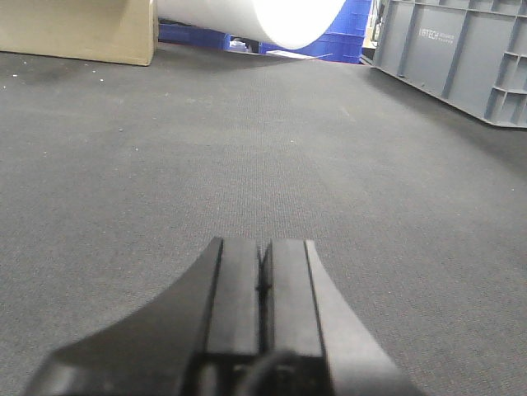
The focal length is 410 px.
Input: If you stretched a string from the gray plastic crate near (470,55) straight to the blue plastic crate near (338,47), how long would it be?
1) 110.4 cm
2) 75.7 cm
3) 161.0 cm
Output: 2
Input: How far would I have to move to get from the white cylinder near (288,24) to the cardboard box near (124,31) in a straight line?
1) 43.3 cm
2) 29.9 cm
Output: 1
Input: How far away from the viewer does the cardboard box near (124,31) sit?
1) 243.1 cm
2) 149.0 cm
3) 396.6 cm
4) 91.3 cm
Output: 4
